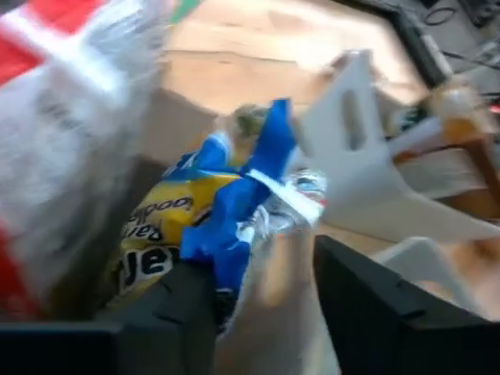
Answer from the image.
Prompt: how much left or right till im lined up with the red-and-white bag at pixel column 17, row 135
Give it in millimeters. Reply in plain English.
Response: In the left-right direction, the red-and-white bag at pixel column 17, row 135 is displaced from the claw by 55 mm left.

